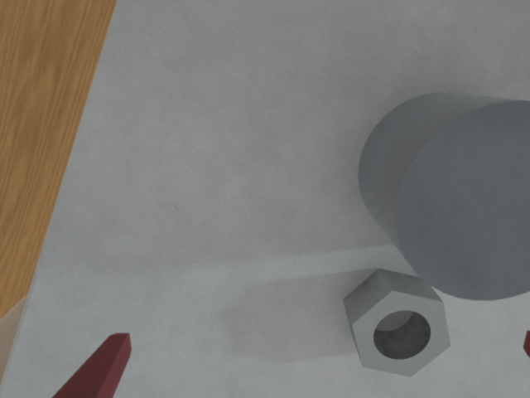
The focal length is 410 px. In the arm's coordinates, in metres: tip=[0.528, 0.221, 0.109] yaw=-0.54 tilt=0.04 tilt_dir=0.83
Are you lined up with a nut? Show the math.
Nut: pixel (402, 341)
Where the gripper would land: (304, 246)
Offset right in the image ≈ 0.037 m
Offset up in the image ≈ -0.036 m
Image right, in the arm's axes = (cos(yaw), sin(yaw)) = (cos(-0.54), sin(-0.54)) = (0.858, -0.514)
Image up, in the arm's axes = (-sin(yaw), cos(yaw)) = (0.514, 0.858)
Move = offset right * image right + offset up * image up = 0.037 * (0.858, -0.514) + (-0.036) * (0.514, 0.858) = (0.013, -0.050) m
New position = tip + move = (0.528, 0.221) + (0.013, -0.050) = (0.541, 0.171) m
Distance to move = sqrt(0.013^2 + (-0.050)^2) = 0.052 m
Lined up (within 0.02 m)? 0.052 >= 0.02, so no
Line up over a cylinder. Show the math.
Cylinder: pixel (455, 191)
Where the gripper would land: (304, 246)
Offset right in the image ≈ 0.032 m
Offset up in the image ≈ 0.033 m
Image right, in the arm's axes = (cos(yaw), sin(yaw)) = (cos(-0.54), sin(-0.54)) = (0.858, -0.514)
Image up, in the arm's axes = (-sin(yaw), cos(yaw)) = (0.514, 0.858)
Move = offset right * image right + offset up * image up = 0.032 * (0.858, -0.514) + 0.033 * (0.514, 0.858) = (0.044, 0.012) m
New position = tip + move = (0.528, 0.221) + (0.044, 0.012) = (0.572, 0.233) m
Distance to move = sqrt(0.044^2 + 0.012^2) = 0.046 m
Already lined up (within 0.02 m)? 0.046 >= 0.02, so no
